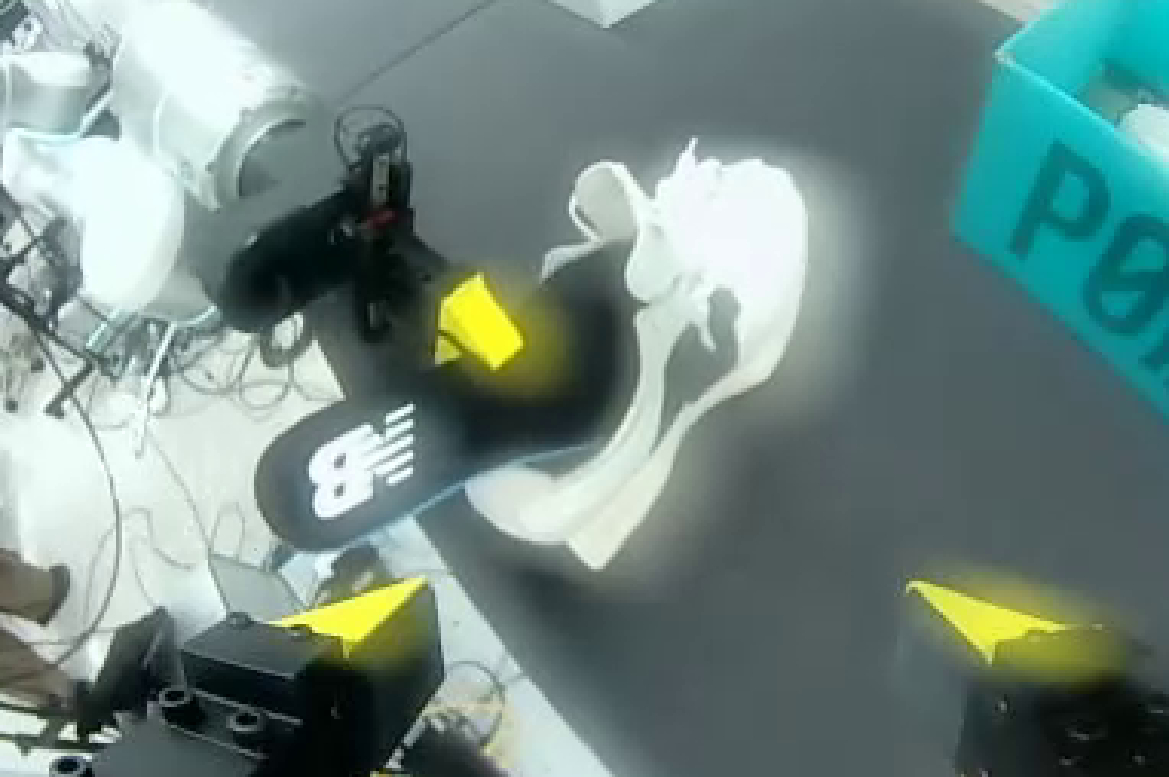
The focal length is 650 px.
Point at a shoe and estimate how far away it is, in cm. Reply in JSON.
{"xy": [714, 273], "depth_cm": 34.5}
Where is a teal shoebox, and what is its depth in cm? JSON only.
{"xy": [1130, 267], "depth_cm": 30.6}
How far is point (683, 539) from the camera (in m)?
0.36
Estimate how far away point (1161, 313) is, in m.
0.30
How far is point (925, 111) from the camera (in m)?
0.49
